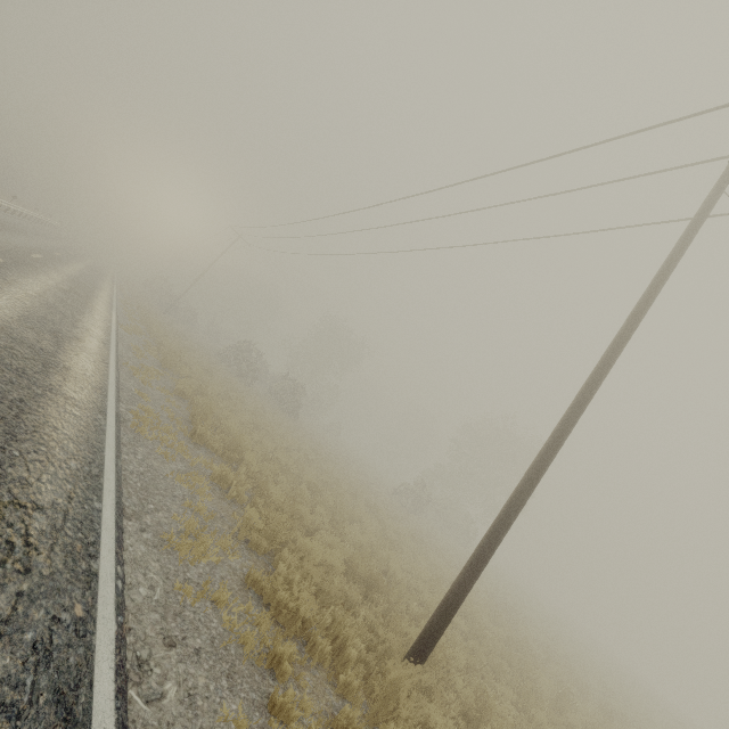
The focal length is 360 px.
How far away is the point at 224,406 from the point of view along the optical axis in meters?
15.9

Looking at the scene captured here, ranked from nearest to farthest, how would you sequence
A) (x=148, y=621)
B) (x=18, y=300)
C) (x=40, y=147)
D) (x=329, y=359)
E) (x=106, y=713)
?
(x=106, y=713) → (x=148, y=621) → (x=18, y=300) → (x=329, y=359) → (x=40, y=147)

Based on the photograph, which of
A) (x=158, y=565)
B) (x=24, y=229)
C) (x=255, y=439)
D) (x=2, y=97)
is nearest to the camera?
(x=158, y=565)

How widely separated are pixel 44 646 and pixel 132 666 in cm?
79

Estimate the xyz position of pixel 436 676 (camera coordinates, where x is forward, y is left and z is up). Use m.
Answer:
(6.17, -1.22, -5.28)

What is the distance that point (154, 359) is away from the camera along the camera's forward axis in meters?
15.3

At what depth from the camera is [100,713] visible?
8.16ft

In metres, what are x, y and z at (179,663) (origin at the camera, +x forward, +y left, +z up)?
(3.44, 1.74, -2.82)

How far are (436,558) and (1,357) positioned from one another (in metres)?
16.8

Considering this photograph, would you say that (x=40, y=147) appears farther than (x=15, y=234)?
Yes

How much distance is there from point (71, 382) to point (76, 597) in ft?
16.9

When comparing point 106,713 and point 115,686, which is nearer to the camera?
point 106,713

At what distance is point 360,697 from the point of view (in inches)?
193

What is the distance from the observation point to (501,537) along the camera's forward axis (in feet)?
20.0

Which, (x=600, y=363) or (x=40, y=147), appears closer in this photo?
(x=600, y=363)

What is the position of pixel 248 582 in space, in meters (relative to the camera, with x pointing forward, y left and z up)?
(5.21, 1.65, -3.12)

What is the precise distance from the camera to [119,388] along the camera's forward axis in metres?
8.88

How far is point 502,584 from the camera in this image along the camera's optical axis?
26.9 metres

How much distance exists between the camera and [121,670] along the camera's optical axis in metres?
2.90

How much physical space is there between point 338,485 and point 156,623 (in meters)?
12.5

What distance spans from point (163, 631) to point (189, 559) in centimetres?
132

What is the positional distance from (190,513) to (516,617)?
17.3 meters
